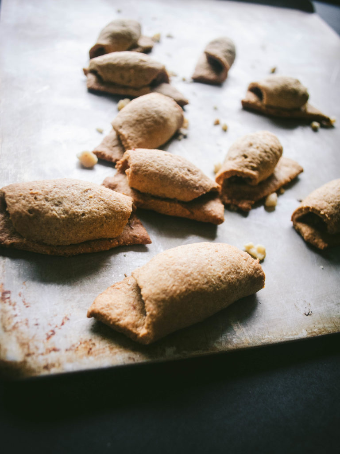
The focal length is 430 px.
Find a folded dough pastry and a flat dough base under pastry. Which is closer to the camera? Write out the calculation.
Folded dough pastry: pixel (177, 290), depth ≈ 16.9 cm
Flat dough base under pastry: pixel (169, 206), depth ≈ 21.8 cm
Compare the depths: 16.9 < 21.8
Closer to the camera: folded dough pastry
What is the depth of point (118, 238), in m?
0.202
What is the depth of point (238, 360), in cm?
18.2
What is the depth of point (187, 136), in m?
0.275
